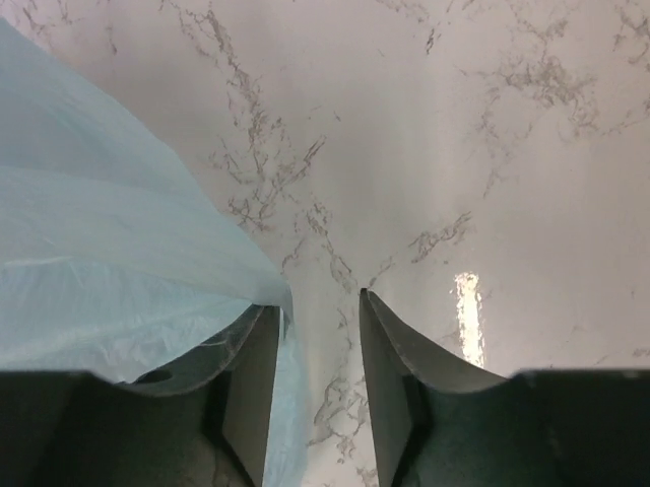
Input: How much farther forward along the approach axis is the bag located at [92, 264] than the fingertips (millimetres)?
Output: ~64mm
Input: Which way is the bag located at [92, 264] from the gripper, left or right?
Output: left
